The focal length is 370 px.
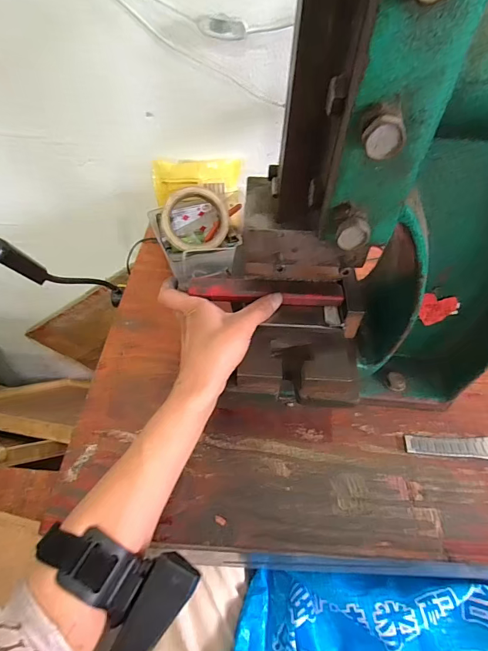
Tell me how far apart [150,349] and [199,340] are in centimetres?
16.8

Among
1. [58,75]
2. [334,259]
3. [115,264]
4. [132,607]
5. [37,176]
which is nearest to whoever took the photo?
[132,607]

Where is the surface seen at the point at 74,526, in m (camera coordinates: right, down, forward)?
(-0.116, 0.138, 0.253)

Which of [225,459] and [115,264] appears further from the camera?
[115,264]

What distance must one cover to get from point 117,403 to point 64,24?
48.4 centimetres

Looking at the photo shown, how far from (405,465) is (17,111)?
0.713m

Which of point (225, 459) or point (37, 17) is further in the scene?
point (37, 17)

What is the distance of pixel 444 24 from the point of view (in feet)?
0.475

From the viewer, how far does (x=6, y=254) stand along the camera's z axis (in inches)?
11.89

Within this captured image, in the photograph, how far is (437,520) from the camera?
0.351m

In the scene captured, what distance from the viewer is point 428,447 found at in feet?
1.288

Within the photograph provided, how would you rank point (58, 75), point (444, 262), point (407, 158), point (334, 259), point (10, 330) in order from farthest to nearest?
1. point (10, 330)
2. point (58, 75)
3. point (444, 262)
4. point (334, 259)
5. point (407, 158)

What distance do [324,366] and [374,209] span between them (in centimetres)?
16.7

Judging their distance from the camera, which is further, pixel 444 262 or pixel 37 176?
pixel 37 176

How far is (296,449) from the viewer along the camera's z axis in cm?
39.0

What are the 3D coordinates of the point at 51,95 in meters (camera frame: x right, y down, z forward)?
(-0.281, -0.335, 0.531)

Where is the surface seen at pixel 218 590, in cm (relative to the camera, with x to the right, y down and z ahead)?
(-2.9, 29.9, 41.9)

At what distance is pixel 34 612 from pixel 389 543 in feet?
0.930

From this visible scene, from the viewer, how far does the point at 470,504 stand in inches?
14.19

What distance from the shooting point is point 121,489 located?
0.265m

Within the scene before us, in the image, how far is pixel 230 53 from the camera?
456 mm

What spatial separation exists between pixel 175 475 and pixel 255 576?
0.231 metres

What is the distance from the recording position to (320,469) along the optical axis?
1.239 feet
